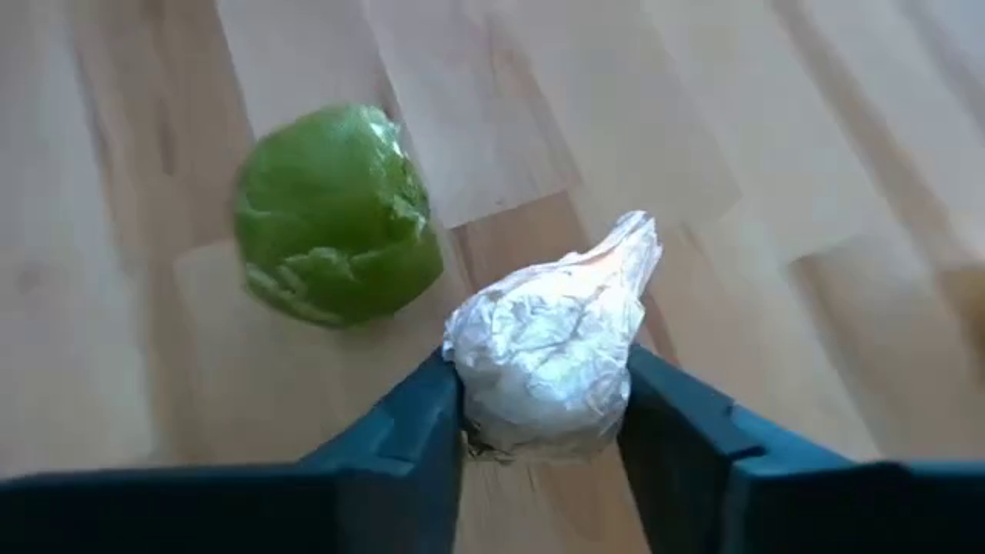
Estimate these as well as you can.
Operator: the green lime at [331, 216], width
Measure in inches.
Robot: ~1.6 inches
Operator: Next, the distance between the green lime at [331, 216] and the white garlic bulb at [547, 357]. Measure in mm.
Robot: ~51 millimeters
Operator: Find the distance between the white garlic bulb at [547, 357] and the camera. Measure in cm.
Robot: ~8.8 centimeters
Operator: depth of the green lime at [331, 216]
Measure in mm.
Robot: ~101 millimeters
